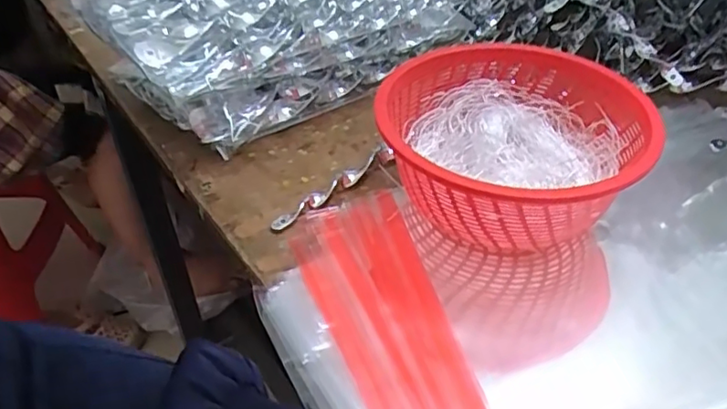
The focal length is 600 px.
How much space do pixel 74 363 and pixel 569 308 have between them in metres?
0.322

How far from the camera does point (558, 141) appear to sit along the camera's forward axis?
0.451m

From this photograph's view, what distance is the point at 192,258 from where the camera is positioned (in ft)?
3.662

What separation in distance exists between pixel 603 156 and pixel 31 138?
29.22 inches

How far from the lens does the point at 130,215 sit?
1068 millimetres

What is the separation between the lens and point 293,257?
0.407m

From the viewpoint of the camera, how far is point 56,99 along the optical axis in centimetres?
85.8

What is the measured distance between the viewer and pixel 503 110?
46.9 cm

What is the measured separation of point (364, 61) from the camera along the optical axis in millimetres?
582

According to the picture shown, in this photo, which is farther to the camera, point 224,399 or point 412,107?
point 412,107

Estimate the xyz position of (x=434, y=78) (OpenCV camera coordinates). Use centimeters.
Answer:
(5.4, -9.6, 45.7)

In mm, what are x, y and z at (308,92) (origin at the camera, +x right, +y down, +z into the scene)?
(-51, -102, 549)

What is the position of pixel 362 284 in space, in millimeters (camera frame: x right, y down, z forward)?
(-1, 51, 385)

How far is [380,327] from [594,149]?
0.693ft

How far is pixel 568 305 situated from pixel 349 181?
18.7 centimetres

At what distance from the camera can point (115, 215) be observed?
1082 millimetres

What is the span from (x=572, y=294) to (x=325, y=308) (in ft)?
0.597

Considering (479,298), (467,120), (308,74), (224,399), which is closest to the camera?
(224,399)

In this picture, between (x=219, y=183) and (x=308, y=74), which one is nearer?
(x=219, y=183)

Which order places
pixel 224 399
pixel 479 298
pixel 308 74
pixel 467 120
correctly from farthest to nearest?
1. pixel 308 74
2. pixel 467 120
3. pixel 479 298
4. pixel 224 399

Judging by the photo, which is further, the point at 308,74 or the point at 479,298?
the point at 308,74

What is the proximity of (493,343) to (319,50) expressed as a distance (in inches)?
11.20

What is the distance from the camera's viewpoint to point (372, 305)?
376mm
